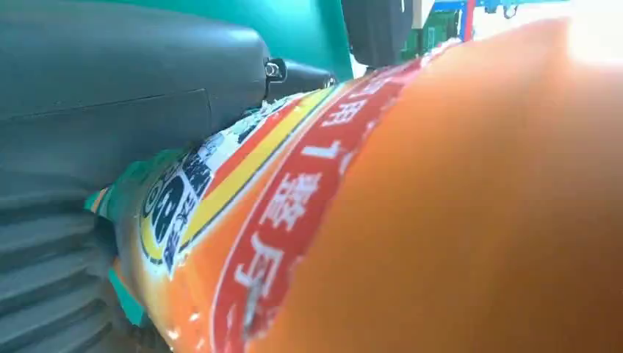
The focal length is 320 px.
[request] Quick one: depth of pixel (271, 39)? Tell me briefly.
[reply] The camera is 45.3 centimeters from pixel (271, 39).
